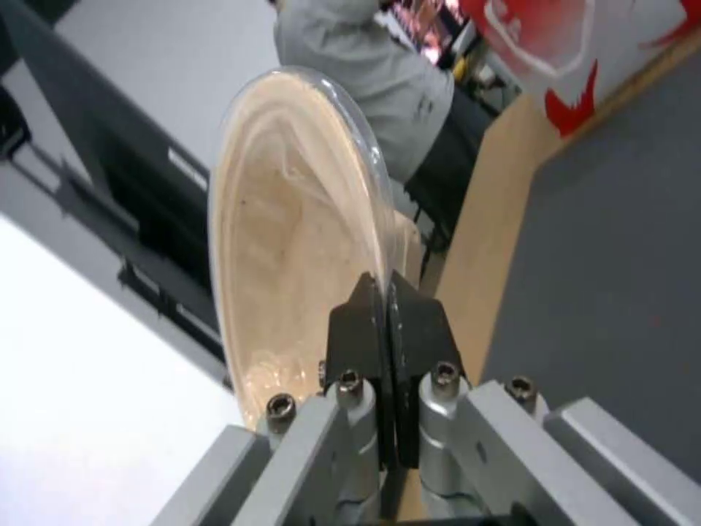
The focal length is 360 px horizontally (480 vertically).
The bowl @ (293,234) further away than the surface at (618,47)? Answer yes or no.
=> no
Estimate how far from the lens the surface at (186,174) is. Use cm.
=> Somewhere near 63.0cm.
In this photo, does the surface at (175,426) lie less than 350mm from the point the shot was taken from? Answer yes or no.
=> no
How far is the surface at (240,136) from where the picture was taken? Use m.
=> Its depth is about 0.161m.
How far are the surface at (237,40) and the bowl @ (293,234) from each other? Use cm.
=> Just about 346.8cm.
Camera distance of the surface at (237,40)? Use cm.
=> The depth is 314.7cm.
